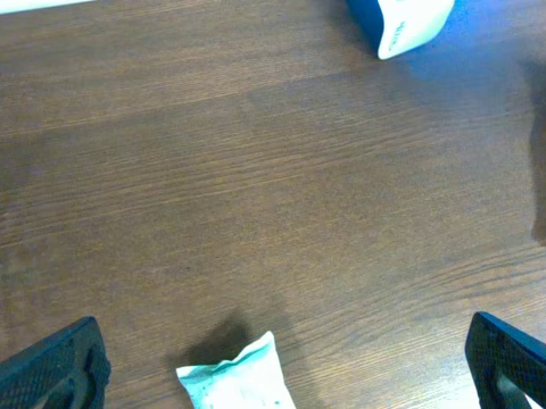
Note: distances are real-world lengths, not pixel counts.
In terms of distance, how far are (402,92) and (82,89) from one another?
34.0 cm

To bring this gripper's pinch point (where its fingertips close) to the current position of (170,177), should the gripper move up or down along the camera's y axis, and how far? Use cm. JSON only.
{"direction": "up", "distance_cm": 6.0}

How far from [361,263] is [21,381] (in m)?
0.312

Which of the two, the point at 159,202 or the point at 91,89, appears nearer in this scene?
the point at 159,202

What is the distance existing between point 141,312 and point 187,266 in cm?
5.6

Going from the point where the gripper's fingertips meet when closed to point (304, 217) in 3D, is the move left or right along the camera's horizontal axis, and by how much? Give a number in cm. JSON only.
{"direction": "right", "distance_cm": 2.8}

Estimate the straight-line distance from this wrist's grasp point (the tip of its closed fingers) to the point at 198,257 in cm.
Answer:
26.1

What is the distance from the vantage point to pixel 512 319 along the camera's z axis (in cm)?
34.2

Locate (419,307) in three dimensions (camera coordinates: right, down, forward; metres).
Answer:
(0.138, 0.097, 0.341)

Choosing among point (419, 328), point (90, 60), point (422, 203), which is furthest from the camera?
point (90, 60)

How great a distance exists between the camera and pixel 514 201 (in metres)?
0.375

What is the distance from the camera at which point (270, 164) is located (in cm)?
37.4

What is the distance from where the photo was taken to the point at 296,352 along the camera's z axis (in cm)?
32.6

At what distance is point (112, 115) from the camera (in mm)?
381

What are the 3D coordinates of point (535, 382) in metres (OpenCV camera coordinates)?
(0.051, 0.034, 0.068)

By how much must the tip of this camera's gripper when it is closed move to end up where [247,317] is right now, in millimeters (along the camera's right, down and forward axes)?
(-26, 68, 238)

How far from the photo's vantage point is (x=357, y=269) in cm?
34.9

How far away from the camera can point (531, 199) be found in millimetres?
377

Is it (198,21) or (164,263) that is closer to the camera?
(164,263)

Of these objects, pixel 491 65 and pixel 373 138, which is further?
pixel 491 65

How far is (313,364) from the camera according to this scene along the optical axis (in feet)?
1.064

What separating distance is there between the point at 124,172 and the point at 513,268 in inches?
15.58

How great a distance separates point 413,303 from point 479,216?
0.117 m

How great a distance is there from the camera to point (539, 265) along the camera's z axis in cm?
35.8

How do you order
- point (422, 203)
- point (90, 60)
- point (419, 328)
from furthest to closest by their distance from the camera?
1. point (90, 60)
2. point (422, 203)
3. point (419, 328)

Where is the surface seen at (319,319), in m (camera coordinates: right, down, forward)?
(0.042, 0.105, 0.335)

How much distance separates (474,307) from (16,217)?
439mm
